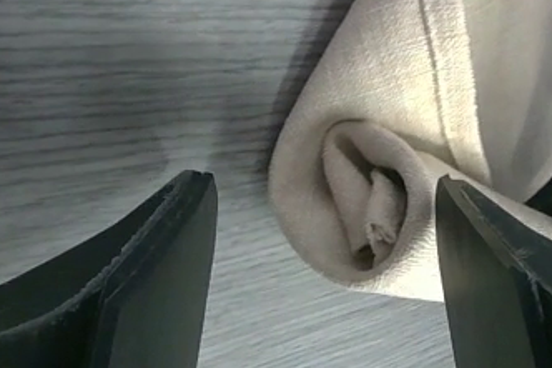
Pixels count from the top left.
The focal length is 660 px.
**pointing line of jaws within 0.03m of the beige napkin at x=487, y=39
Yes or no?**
No.

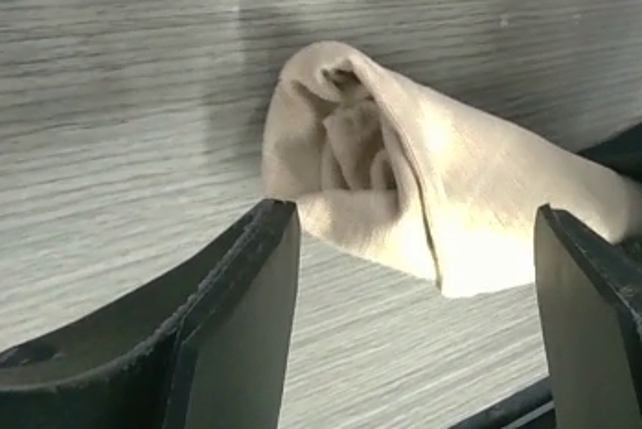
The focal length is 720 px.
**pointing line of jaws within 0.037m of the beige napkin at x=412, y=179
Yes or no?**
Yes.

